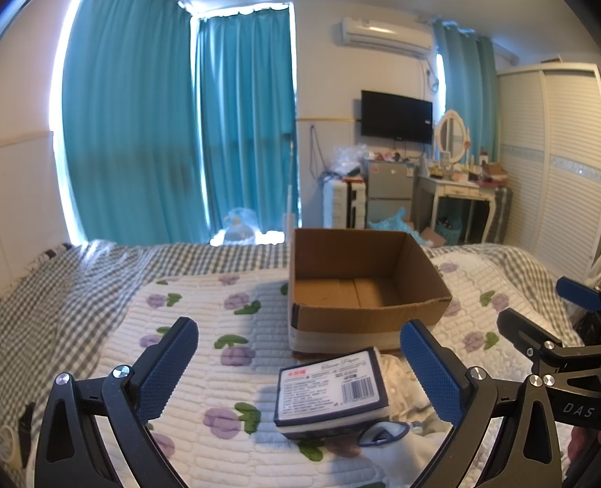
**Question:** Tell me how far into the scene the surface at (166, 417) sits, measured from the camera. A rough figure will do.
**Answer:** Depth: 206 millimetres.

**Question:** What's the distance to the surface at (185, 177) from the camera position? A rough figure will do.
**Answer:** Close to 1795 millimetres.

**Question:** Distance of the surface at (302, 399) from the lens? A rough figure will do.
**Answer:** Roughly 209 millimetres from the viewpoint.

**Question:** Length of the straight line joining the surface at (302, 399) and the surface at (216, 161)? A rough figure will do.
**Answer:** Roughly 2249 millimetres in a straight line.

